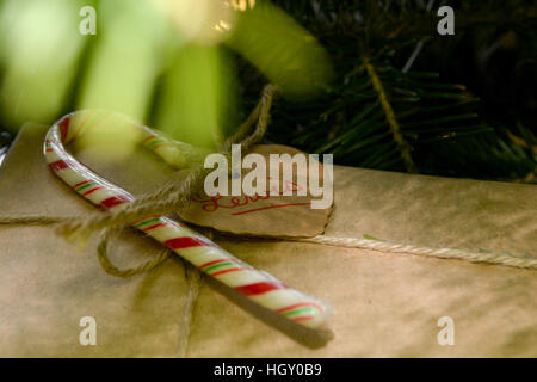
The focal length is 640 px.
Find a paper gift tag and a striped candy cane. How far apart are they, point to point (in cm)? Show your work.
Paper gift tag: pixel (270, 202), depth ≈ 25.7 cm
Striped candy cane: pixel (171, 227), depth ≈ 24.3 cm
Difference across the image ≈ 3.9 cm
Depth difference = 25.7 - 24.3 = 1.4 cm
Total distance = √(difference across the image² + depth difference²) = √(3.9² + 1.4²) = 4.1 cm
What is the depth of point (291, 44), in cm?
29.7
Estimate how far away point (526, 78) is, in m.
0.331
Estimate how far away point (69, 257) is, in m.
0.244
